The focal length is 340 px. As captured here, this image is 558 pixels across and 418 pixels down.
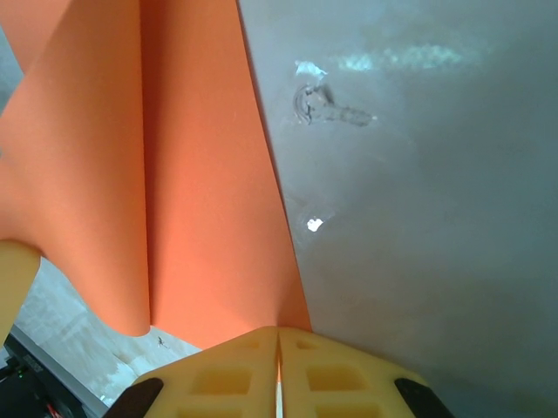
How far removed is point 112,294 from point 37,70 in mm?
70

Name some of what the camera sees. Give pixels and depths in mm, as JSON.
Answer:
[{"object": "sheet", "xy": [200, 218], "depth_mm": 86}]

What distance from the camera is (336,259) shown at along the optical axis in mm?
71

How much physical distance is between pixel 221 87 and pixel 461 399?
3.02 inches

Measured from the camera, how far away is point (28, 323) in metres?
0.32

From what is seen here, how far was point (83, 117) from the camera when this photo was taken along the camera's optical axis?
70mm

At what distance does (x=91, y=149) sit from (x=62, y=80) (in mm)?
15

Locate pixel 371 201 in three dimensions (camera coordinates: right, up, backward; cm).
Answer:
(1.6, 0.2, -6.1)

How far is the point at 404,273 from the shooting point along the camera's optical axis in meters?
0.06

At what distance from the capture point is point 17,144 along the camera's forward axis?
0.255 feet

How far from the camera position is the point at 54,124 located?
7.0cm

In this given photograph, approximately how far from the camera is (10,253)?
0.346 feet

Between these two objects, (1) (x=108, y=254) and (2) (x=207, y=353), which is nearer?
(2) (x=207, y=353)

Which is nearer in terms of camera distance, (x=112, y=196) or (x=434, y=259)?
(x=434, y=259)

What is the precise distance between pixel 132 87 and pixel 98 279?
61 millimetres

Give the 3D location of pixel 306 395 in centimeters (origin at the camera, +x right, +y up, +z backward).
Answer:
(0.5, -3.1, -5.8)

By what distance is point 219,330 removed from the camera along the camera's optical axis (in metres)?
0.10
